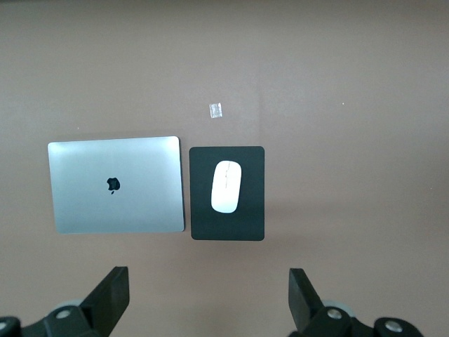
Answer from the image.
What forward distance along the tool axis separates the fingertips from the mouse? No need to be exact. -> The forward distance from the fingertips along the gripper's pointing direction to the mouse is 42 centimeters.
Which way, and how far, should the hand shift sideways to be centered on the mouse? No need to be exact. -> Centering the tool tip on the mouse calls for a sideways translation of 1 centimeter right.
